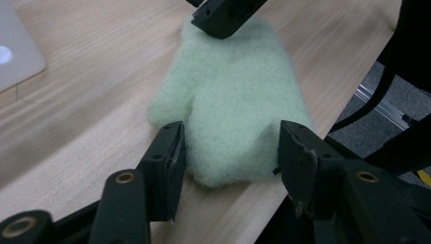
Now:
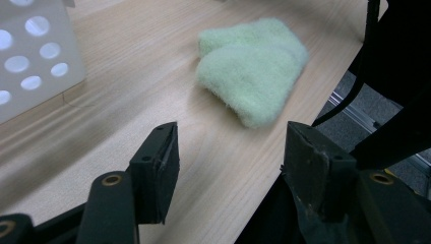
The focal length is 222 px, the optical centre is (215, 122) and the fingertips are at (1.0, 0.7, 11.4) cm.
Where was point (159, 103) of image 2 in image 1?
[138, 97]
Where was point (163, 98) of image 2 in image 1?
[144, 90]
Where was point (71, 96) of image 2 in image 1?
[28, 89]
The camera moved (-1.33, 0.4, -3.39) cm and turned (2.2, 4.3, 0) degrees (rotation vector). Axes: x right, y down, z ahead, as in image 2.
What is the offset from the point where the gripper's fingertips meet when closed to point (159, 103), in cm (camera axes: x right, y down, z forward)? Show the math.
Same point in image 1: (138, 97)
Lens distortion: small
Corrected for the turn = (138, 97) rotated by (-2.2, -4.3, 0) degrees = (119, 105)
Parallax in x = 119 - 159 = -40 px
Pixels from centre = 119 - 215 = -96 px
Depth = (focal length * move right - pixels from centre * move ahead) / parallax = (222 * (-1.33) - (-96) * (-3.39)) / (-40) = (-295.26 - 325.44) / (-40) = -620.7 / (-40) = 15.5 cm
Right of the camera = (x - centre x) * depth / focal length = (159 - 215) * 15.5 / 222 = -3.9 cm
Down from the camera = (y - centre y) * depth / focal length = (103 - 122) * 15.5 / 222 = -1.3 cm
From the fingertips = (right, down, depth) - fingertips = (-3.9, -1.3, 15.5) - (1.0, 0.7, 11.4) = (-4.9, -2.0, 4.1) cm
Between the fingers? no
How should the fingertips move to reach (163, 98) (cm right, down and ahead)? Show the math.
Same point in image 1: (144, 90)
Lens distortion: small
Corrected for the turn = (144, 90) rotated by (-2.2, -4.3, 0) degrees = (126, 98)
Parallax in x = 126 - 163 = -37 px
Pixels from centre = 126 - 215 = -89 px
Depth = (focal length * move right - pixels from centre * move ahead) / parallax = (222 * (-1.33) - (-89) * (-3.39)) / (-37) = (-295.26 - 301.71) / (-37) = -596.97 / (-37) = 16.1 cm
Right of the camera = (x - centre x) * depth / focal length = (163 - 215) * 16.1 / 222 = -3.8 cm
Down from the camera = (y - centre y) * depth / focal length = (98 - 122) * 16.1 / 222 = -1.7 cm
From the fingertips = (right, down, depth) - fingertips = (-3.8, -1.7, 16.1) - (1.0, 0.7, 11.4) = (-4.8, -2.4, 4.7) cm
Between the fingers? no
